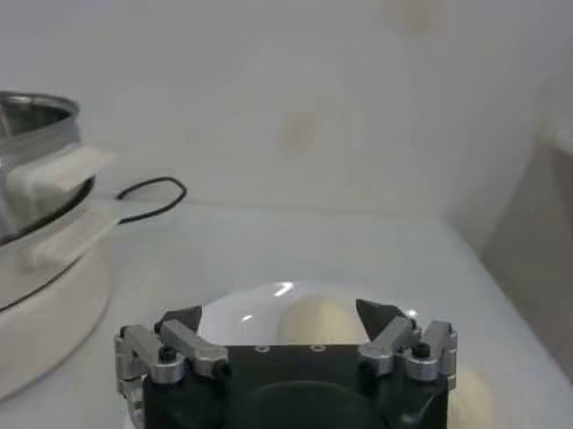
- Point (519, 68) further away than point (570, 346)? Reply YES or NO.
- NO
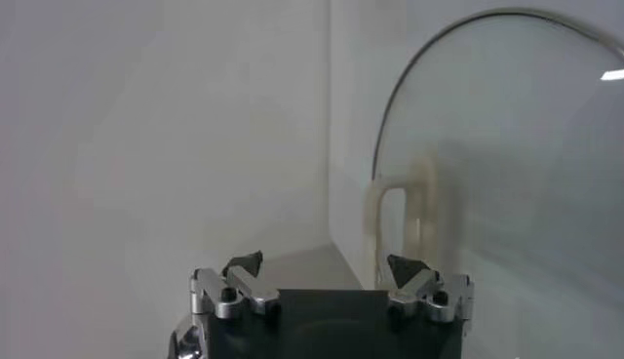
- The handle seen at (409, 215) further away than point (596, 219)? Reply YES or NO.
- YES
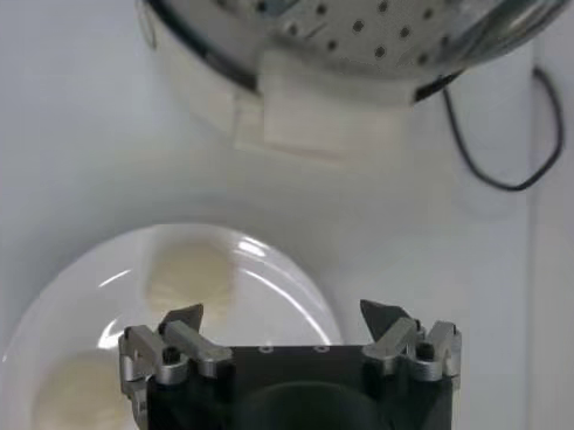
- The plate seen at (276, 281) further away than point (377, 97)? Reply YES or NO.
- YES
